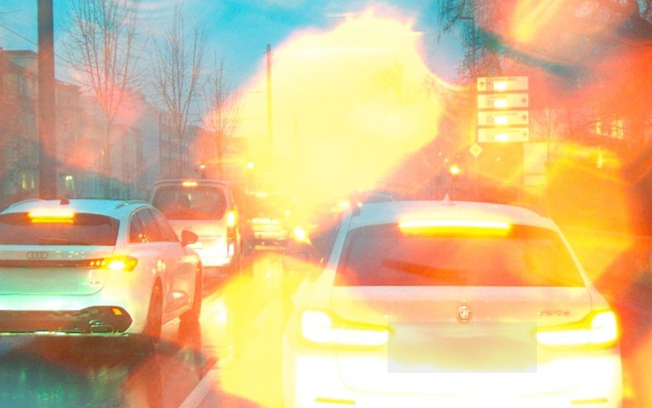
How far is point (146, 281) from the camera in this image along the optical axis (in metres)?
10.0

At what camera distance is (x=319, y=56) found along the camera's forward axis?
6.26m

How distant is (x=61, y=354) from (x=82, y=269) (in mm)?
731

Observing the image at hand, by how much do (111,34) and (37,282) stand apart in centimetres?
1646

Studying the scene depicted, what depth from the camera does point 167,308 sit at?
11.0 m

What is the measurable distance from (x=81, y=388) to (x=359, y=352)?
509 centimetres

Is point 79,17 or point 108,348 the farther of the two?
point 79,17

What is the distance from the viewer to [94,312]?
9703 millimetres

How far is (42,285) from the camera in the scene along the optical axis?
968 cm

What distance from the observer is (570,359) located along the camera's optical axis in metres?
5.13

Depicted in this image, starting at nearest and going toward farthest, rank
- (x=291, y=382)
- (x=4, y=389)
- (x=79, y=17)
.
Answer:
(x=291, y=382)
(x=4, y=389)
(x=79, y=17)

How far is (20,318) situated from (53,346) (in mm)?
373

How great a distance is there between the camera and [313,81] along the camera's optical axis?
20.8 ft

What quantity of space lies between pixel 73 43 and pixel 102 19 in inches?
37.3

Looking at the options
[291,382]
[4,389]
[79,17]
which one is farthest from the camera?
[79,17]

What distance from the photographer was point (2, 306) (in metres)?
9.65

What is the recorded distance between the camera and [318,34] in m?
6.10

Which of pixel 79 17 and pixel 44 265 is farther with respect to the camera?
pixel 79 17

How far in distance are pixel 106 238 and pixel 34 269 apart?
668 millimetres

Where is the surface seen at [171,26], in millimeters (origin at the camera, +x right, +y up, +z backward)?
(-5092, 5586, -35604)

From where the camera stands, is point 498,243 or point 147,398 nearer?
point 498,243

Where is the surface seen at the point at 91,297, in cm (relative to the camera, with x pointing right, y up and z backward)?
(-209, -80, -970)

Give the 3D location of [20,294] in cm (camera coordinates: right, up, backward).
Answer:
(-272, -76, -969)
